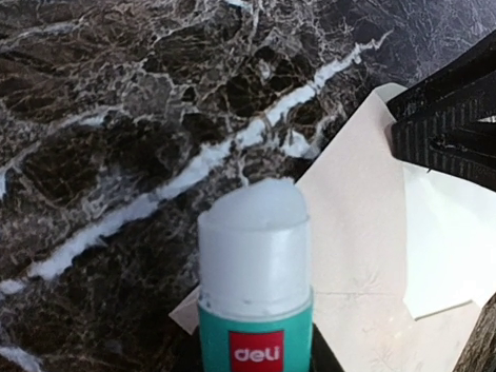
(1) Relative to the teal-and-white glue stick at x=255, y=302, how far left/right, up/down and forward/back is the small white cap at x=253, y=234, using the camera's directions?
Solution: 0mm left / 12mm up / 1mm forward.
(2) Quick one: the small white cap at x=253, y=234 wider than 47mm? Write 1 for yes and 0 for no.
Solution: 0
